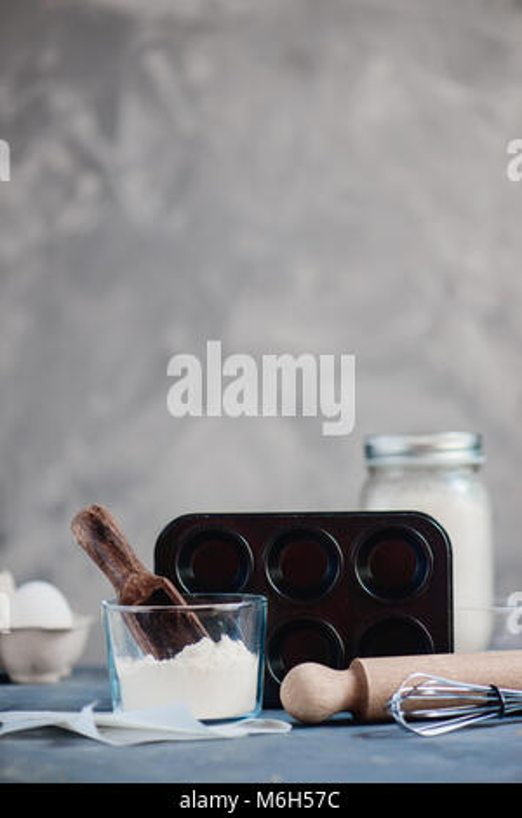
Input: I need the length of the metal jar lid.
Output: 0.4 feet
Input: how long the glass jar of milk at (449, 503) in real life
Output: 0.7 feet
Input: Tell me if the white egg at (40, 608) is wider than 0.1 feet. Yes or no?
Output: Yes
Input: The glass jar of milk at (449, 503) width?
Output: 0.4 feet
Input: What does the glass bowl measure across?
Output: 0.4 feet
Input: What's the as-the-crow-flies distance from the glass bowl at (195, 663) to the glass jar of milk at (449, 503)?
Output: 1.1 feet
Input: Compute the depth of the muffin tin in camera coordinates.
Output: 4.5 feet
